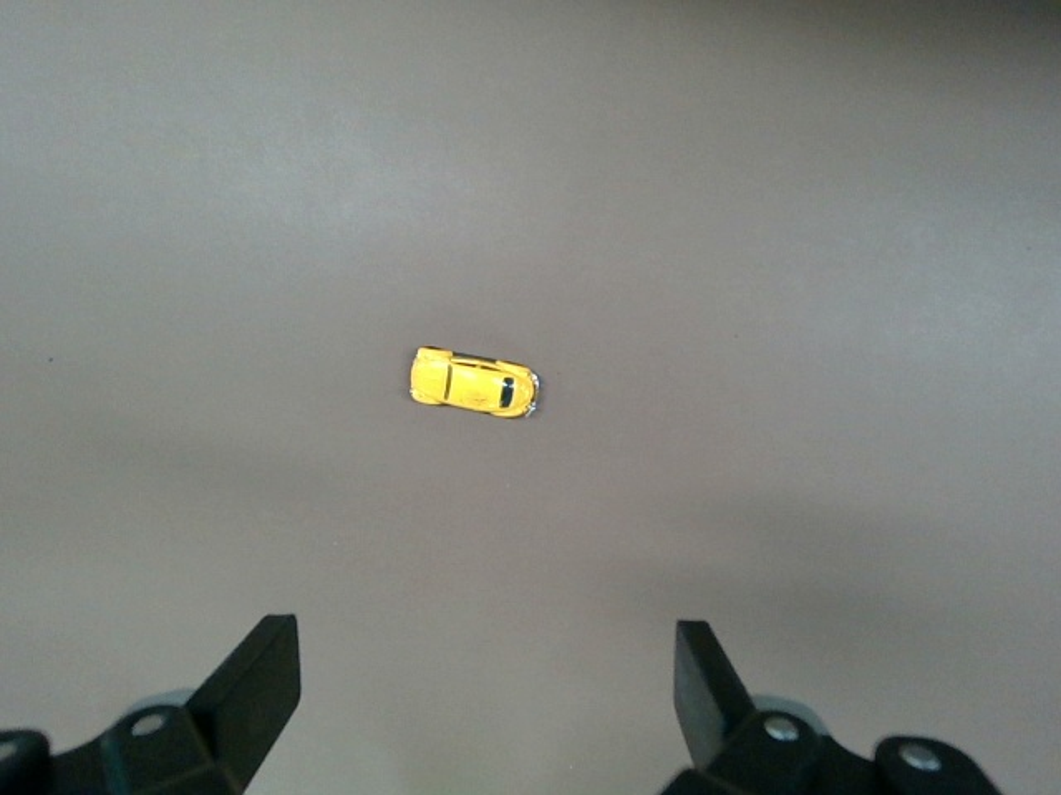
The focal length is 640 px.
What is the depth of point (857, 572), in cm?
56.4
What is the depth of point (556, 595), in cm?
58.6
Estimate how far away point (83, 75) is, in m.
0.55
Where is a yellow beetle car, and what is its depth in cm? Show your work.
Pixel: (476, 380)
Edge pixels: (409, 372), (537, 394)
Size in pixels = √((537 - 409)² + (394 - 372)²) = 130 px
Physical size ≈ 10.9 cm
Distance = focal length × physical size / size in pixels = 640 × 10.9 / 130 = 53.7 cm
